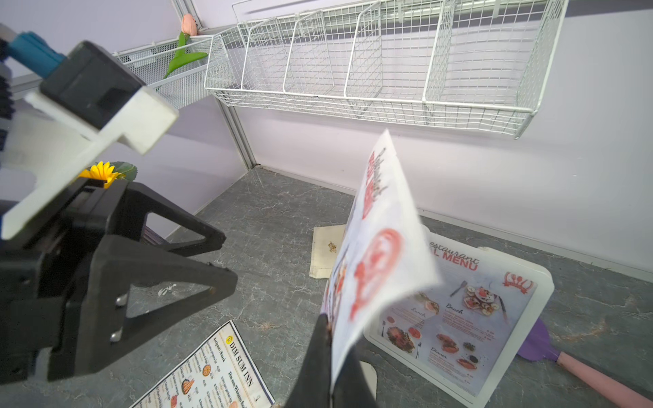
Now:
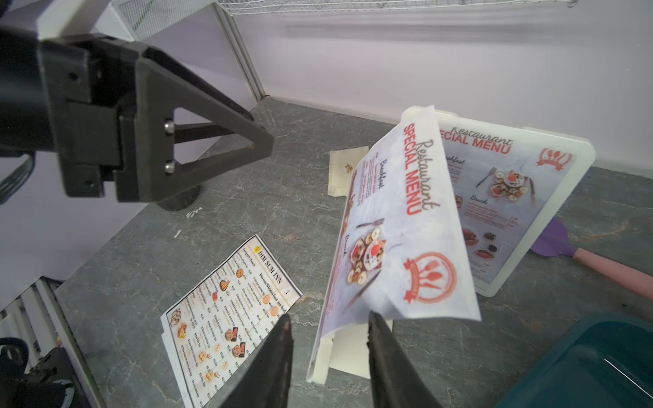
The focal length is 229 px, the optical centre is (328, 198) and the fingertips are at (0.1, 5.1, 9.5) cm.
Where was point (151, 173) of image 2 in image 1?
[93, 348]
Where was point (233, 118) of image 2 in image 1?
[194, 272]
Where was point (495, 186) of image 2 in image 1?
[468, 298]
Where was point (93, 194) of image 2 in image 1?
[18, 380]
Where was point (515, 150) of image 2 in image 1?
[482, 269]
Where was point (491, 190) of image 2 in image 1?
[465, 302]
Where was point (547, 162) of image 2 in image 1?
[512, 284]
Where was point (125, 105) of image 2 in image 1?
[77, 284]
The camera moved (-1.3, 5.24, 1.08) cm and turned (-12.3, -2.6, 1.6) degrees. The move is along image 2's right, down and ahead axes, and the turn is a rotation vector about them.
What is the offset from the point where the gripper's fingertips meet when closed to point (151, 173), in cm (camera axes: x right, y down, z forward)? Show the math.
In image 1: (93, 348)
Lens distortion: small, but non-square pixels can throw off triangulation
Depth by eye ~ 11.6 cm
Right of the camera = (x - centre x) * depth / focal length = (151 - 328) * 11.6 / 229 = -9.0 cm
Down from the camera = (y - centre y) * depth / focal length = (173 - 198) * 11.6 / 229 = -1.3 cm
From the fingertips = (right, down, depth) - fingertips = (-9.0, -1.3, 11.6) - (0.1, 5.1, 9.5) = (-9.1, -6.4, 2.1) cm
Is that point where the fingertips would close? no
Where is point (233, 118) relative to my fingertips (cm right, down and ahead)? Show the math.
In image 1: (194, 272)
Lens distortion: small, but non-square pixels can throw off triangulation
Depth by eye ~ 13.8 cm
Right of the camera ~ -5.7 cm
Down from the camera ~ -4.5 cm
From the fingertips = (right, down, depth) - fingertips = (-5.7, -4.5, 13.8) - (0.1, 5.1, 9.5) = (-5.8, -9.6, 4.3) cm
Is that point where the fingertips would close? no
